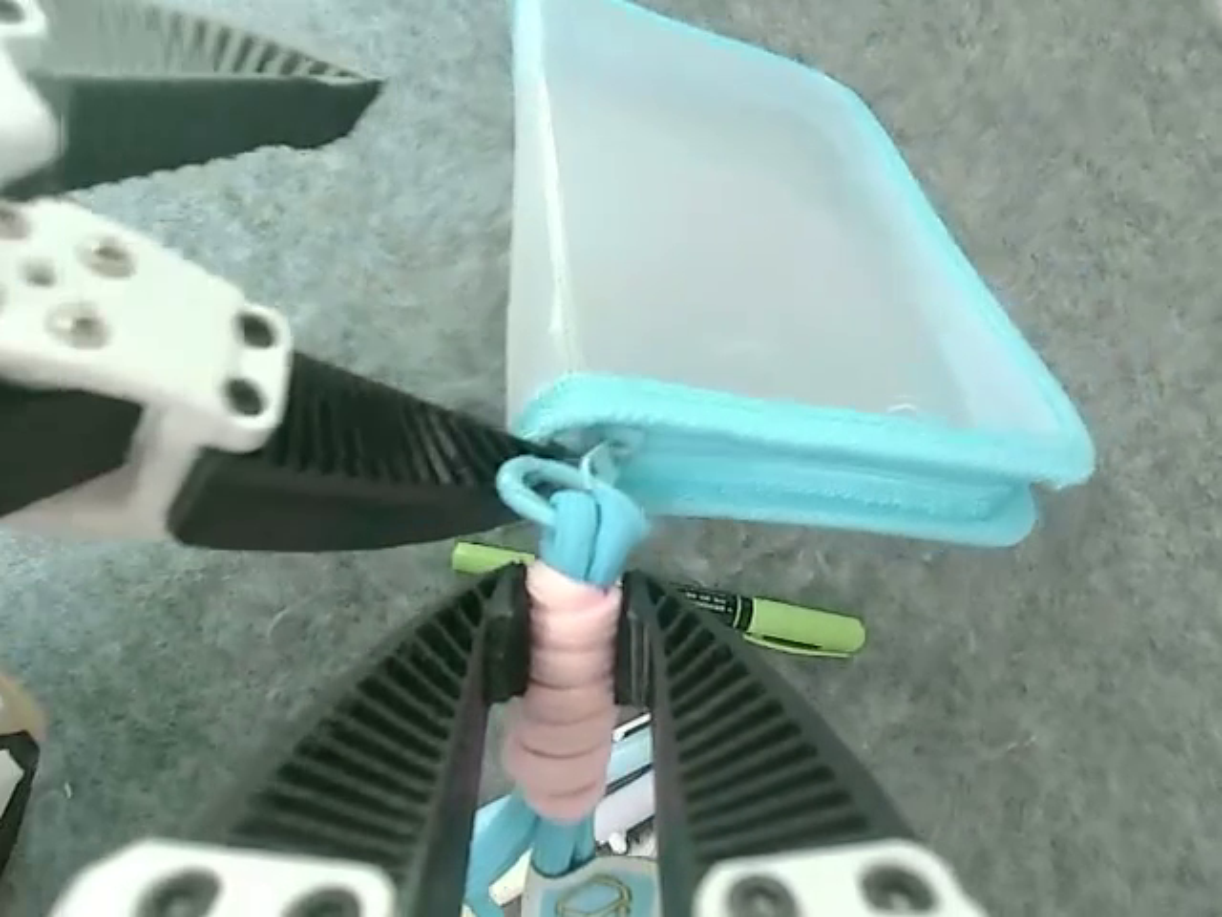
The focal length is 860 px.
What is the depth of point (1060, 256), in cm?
34.3
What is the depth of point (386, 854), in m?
0.081
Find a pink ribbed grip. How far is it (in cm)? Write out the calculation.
Location: (558, 746)
Edge pixels: (527, 689), (613, 700)
Apparent span = √((613 − 527)² + (700 − 689)²) = 87 px
Physical span ≈ 1.3 cm
Depth = focal length × physical span ÷ apparent span = 860 × 1.3 ÷ 87 = 12.9 cm
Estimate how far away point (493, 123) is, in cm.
32.4
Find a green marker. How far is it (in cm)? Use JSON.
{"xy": [778, 625], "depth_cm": 29.3}
